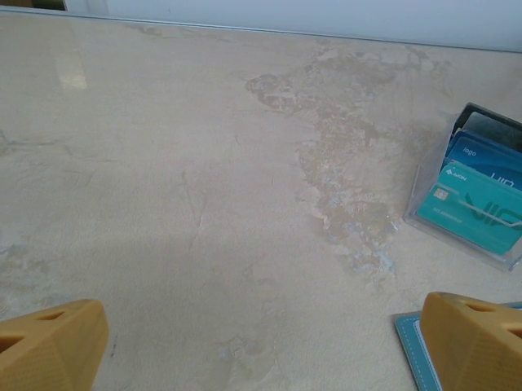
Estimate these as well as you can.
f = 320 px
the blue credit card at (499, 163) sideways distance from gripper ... right by 23cm
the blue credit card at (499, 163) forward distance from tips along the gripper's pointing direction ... 22cm
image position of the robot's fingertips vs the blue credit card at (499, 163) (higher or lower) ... lower
